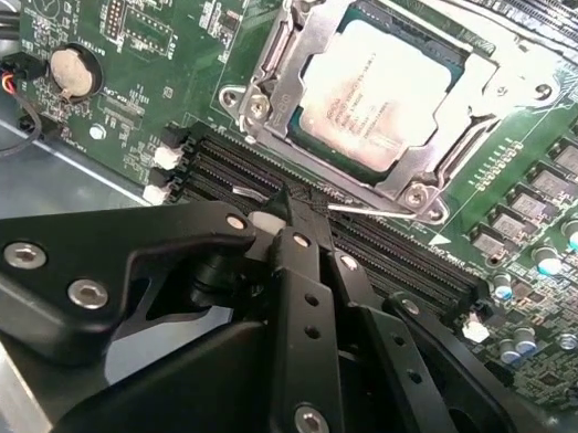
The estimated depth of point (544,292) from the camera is 18.3 centimeters.
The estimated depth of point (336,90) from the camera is 15.5 centimeters.
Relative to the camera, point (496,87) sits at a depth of 14.5 centimeters.
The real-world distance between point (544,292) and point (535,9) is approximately 11.0 centimeters.
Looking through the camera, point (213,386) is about 6.8 centimeters away.
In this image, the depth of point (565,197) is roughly 16.1 centimeters.
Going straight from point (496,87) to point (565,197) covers 5.0 centimeters.
